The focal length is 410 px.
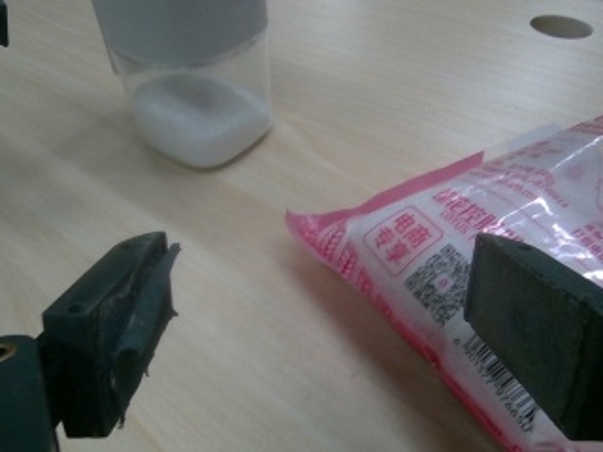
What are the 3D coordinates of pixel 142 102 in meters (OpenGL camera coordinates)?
(-0.088, 0.068, -0.221)

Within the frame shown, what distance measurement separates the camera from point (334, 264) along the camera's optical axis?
184mm

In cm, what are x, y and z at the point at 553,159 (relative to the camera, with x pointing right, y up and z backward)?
(9.4, 2.5, -15.7)

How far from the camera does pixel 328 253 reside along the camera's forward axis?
0.185 meters

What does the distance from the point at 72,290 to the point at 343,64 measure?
0.998 feet

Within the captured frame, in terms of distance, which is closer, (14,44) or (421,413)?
(421,413)

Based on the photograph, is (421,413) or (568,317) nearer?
(568,317)

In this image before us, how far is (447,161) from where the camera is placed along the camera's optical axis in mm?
251

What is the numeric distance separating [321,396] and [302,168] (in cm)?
13.3

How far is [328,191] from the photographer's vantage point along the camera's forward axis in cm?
23.4

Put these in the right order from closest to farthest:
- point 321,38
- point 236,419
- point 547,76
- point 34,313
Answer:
point 236,419 < point 34,313 < point 547,76 < point 321,38

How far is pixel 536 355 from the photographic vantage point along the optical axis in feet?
0.255

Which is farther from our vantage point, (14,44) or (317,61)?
(14,44)

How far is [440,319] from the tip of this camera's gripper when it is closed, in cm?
5.5

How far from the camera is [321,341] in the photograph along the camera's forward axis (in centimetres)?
17.4

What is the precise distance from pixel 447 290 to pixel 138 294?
100 mm

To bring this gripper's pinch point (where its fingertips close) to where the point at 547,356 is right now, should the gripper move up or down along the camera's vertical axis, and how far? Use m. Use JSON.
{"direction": "down", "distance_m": 0.017}

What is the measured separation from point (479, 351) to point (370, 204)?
0.253 feet

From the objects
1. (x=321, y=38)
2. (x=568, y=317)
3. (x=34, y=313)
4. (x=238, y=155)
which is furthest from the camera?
(x=321, y=38)

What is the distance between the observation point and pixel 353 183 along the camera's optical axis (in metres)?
0.238

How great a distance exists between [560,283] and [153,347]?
7.6 centimetres

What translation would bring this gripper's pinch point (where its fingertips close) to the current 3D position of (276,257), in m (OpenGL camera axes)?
(-0.016, -0.009, -0.091)

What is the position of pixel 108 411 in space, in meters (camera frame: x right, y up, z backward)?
(-0.032, -0.031, -0.066)

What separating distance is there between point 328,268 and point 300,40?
0.795 feet

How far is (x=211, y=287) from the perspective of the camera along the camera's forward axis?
0.192m

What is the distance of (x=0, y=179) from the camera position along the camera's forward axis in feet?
0.797

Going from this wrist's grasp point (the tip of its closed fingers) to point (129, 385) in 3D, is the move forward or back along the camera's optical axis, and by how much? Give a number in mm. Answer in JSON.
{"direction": "back", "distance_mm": 42}
